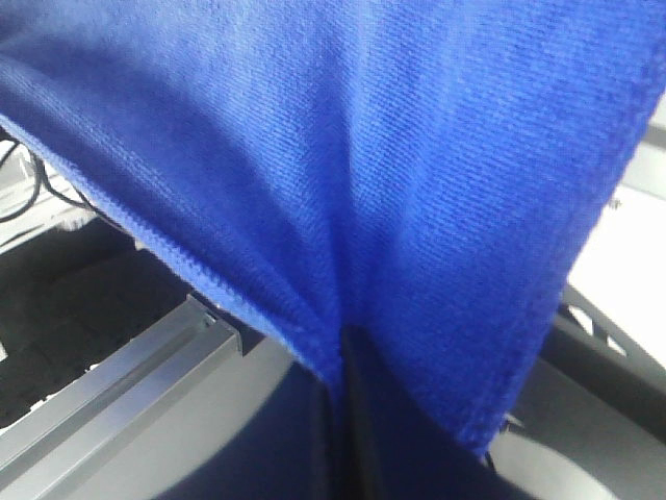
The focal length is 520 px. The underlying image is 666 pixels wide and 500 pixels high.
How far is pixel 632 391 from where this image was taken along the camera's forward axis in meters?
0.260

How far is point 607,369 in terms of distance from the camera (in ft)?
0.879

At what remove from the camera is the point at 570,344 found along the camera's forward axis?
27.8cm

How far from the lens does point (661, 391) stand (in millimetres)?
255

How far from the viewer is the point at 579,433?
284 millimetres

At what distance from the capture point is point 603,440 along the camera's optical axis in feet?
0.890

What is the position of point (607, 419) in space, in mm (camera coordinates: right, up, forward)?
(137, -94, 264)

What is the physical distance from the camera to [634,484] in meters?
0.264

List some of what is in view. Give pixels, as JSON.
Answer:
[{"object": "towel", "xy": [343, 136]}]

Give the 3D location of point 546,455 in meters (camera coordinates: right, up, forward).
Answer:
(0.128, -0.134, 0.315)

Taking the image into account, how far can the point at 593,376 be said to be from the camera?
0.882ft
